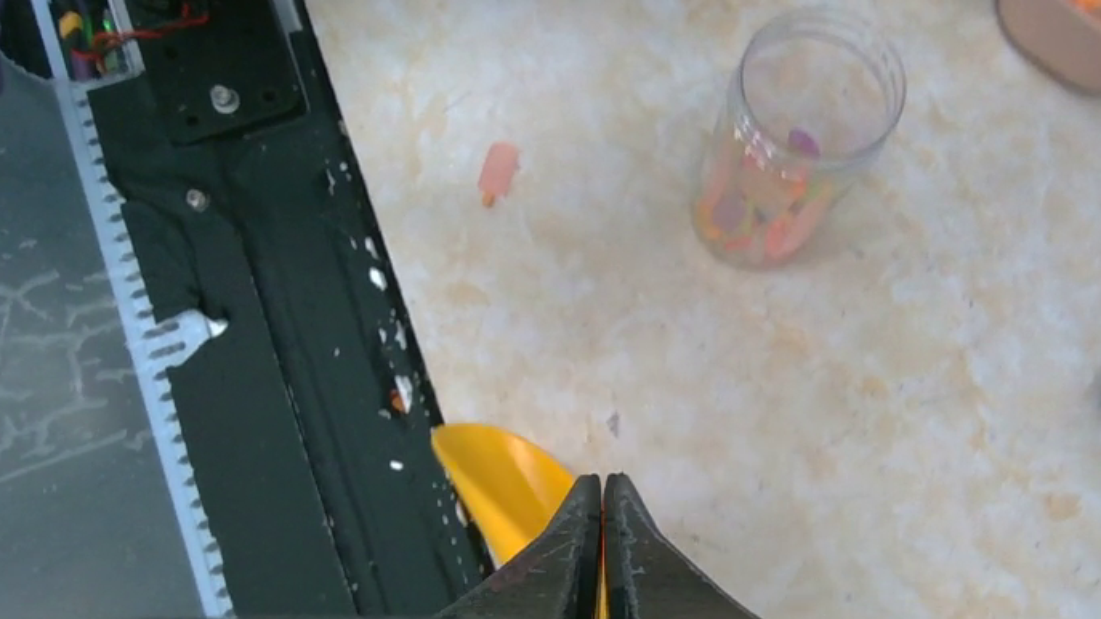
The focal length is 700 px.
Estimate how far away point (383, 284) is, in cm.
35.2
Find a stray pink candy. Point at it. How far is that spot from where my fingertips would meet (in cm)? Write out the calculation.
Where the fingertips would meet: pixel (605, 485), depth ≈ 14.9 cm
Stray pink candy: pixel (502, 156), depth ≈ 36.5 cm
Forward = object depth − fingertip depth = 36.5 − 14.9 = 21.6 cm
Right of the fingertips ≈ -6.0 cm
Down from the fingertips ≈ -14.4 cm
Straight-line distance = √(forward² + right² + down²) = √(21.6² + (-6.0)² + (-14.4)²) = 26.6 cm
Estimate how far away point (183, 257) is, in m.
0.344
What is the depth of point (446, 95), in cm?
36.9
